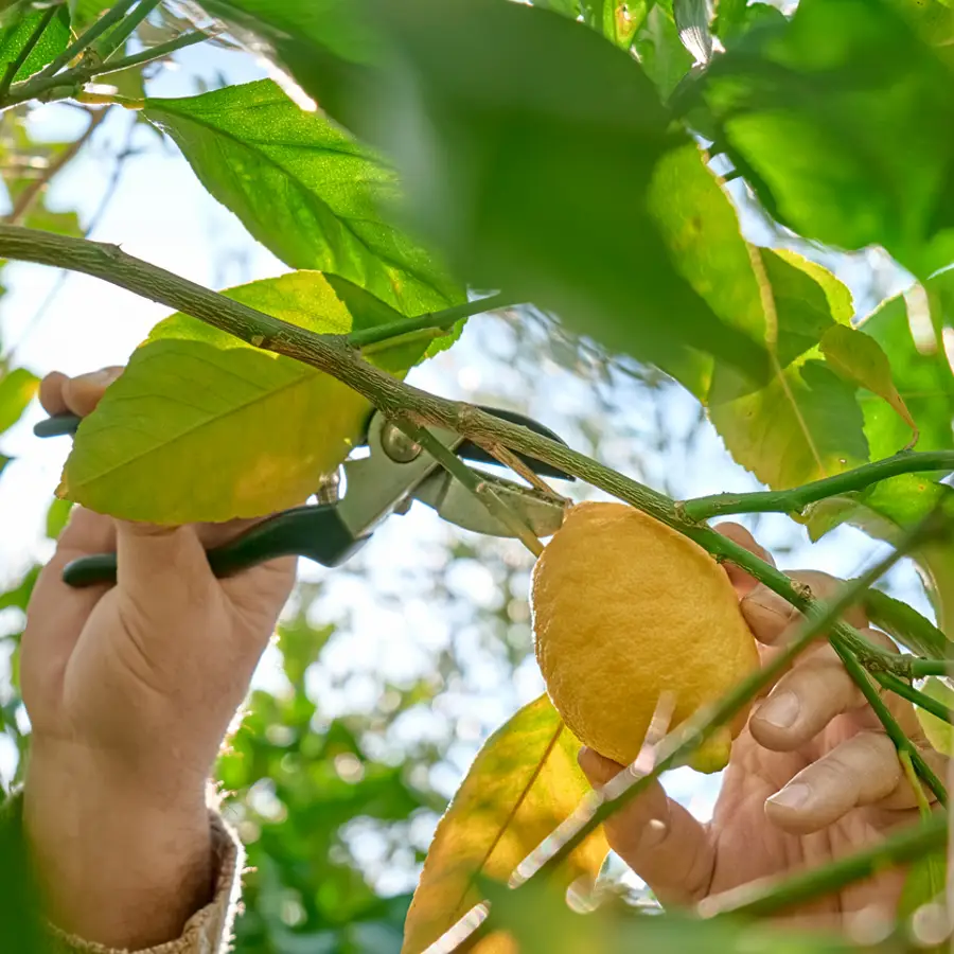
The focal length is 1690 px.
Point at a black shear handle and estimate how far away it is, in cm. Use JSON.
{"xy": [253, 546], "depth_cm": 68.7}
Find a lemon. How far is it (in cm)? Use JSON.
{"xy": [635, 629], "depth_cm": 45.0}
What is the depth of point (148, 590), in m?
0.793
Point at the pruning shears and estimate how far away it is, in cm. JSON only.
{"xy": [365, 501], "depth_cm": 61.6}
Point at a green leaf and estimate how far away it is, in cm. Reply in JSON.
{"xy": [222, 418], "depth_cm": 51.9}
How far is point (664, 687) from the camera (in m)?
0.446
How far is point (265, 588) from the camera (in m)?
0.879
